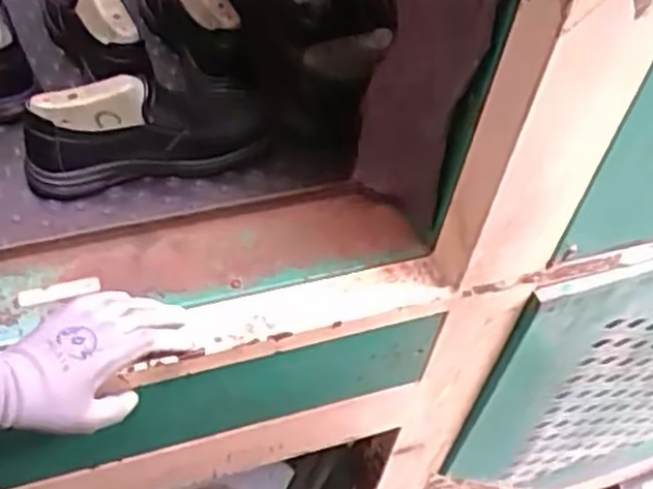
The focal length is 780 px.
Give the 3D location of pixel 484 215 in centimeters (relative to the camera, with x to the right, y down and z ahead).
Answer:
(13.8, -2.5, 69.1)

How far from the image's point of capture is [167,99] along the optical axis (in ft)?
2.676

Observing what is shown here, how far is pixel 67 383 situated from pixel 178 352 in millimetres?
102

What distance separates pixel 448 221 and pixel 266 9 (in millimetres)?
480

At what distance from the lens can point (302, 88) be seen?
858mm

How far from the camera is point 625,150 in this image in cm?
69.7

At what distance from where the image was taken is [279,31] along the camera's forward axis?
3.356 ft

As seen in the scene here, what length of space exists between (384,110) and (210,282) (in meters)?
0.229

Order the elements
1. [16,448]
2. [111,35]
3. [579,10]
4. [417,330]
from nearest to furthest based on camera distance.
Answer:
[579,10] → [16,448] → [417,330] → [111,35]

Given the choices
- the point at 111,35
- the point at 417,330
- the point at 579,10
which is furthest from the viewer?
the point at 111,35

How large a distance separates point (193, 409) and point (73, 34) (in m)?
0.512

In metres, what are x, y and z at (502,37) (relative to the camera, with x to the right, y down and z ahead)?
(0.131, -0.155, 0.592)

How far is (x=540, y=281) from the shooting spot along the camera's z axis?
0.794 meters

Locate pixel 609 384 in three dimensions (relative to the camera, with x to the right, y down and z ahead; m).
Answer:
(0.390, 0.193, 1.098)

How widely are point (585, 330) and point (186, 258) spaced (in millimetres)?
462

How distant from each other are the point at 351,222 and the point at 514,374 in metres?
0.284

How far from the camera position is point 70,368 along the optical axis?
0.591 meters

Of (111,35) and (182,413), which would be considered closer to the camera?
(182,413)

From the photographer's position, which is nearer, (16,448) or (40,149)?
(16,448)

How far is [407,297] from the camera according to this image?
0.738 meters

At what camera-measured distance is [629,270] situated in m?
0.848

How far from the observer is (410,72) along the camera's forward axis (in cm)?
67.9

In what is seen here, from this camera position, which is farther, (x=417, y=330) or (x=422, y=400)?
(x=422, y=400)
